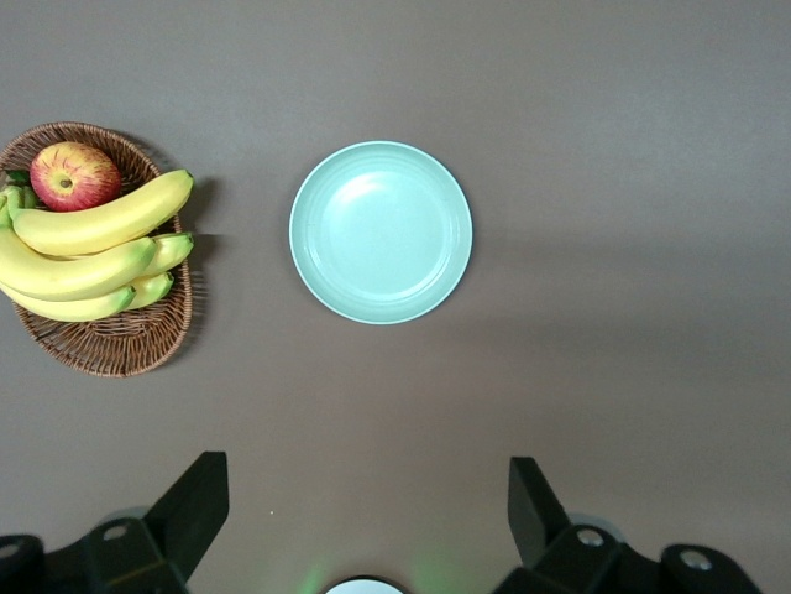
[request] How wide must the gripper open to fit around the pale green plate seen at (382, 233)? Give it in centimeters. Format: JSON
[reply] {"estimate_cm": 19.9}
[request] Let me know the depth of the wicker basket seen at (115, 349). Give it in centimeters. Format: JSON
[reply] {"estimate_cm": 56.4}
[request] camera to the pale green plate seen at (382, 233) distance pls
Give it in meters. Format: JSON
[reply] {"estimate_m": 0.541}
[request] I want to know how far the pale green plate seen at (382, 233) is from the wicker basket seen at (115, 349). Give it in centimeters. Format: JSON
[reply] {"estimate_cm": 34.5}
